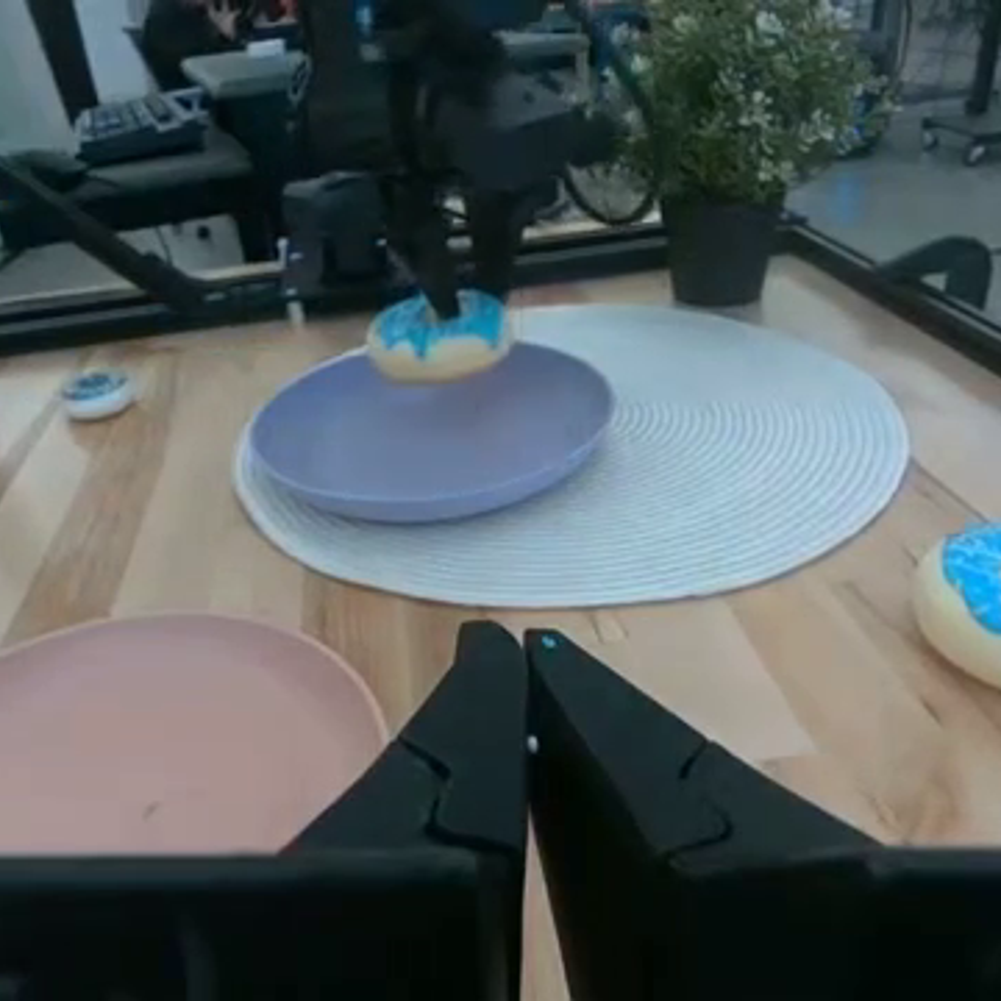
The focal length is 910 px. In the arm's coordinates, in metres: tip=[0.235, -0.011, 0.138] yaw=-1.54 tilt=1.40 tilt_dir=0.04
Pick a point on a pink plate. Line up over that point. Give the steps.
Pink plate: pixel (162, 735)
Where the gripper would land: below the picture
Error right in the picture ≈ -0.117 m
Error up in the picture ≈ 0.155 m
Picture right, in the arm's axes = (cos(yaw), sin(yaw)) = (cos(-1.54), sin(-1.54)) = (0.031, -1.000)
Picture up, in the arm's axes = (-sin(yaw), cos(yaw)) = (1.000, 0.031)
Move = error right · picture right + error up · picture up = -0.117 · (0.031, -1.000) + 0.155 · (1.000, 0.031) = (0.151, 0.122) m
Target = tip + move = (0.235, -0.011) + (0.151, 0.122) = (0.386, 0.111) m
Distance to move = √(0.151² + 0.122²) = 0.194 m
Lined up already (within 0.02 m)? 0.194 ≥ 0.02, so no
